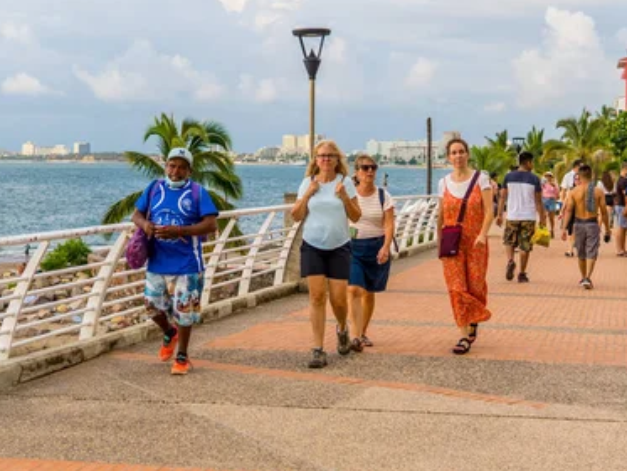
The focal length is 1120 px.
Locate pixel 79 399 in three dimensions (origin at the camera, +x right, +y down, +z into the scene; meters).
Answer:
(-1.57, 1.10, 7.53)

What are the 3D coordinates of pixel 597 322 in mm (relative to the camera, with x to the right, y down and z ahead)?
(2969, 904, 11884)

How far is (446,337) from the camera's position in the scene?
10615 mm

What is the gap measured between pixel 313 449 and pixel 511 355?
3.67m

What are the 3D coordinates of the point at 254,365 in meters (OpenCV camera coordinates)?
(-0.46, 1.03, 8.88)

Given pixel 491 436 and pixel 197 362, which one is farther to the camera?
pixel 197 362

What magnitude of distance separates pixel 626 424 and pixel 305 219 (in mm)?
3021

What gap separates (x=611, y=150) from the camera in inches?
2929

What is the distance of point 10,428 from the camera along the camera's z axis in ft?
22.0

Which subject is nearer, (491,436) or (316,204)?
(491,436)

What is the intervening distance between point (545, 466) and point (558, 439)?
2.06ft

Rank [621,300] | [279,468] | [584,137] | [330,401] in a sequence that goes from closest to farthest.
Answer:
[279,468] → [330,401] → [621,300] → [584,137]

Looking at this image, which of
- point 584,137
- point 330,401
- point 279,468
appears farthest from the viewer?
point 584,137

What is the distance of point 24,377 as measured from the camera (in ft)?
26.6

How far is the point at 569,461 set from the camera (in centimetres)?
601

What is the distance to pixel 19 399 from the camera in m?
7.53

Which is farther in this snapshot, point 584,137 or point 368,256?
point 584,137

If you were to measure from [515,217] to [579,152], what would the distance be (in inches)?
2448

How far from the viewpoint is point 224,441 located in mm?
6378

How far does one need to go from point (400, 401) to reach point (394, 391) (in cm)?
35

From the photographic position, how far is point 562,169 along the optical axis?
69032 millimetres

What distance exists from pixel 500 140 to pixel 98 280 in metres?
69.2

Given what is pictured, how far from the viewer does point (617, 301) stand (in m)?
13.9
